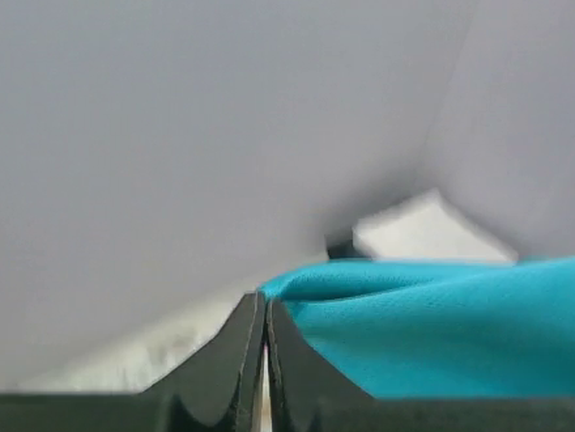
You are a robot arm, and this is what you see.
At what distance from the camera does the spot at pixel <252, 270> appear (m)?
0.851 metres.

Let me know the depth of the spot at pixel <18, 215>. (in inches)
20.8 inches.

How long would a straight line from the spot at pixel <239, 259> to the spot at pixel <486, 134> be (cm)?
48.2 centimetres.

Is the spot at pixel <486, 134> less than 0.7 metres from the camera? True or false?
False.

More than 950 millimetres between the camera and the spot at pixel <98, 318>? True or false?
False.

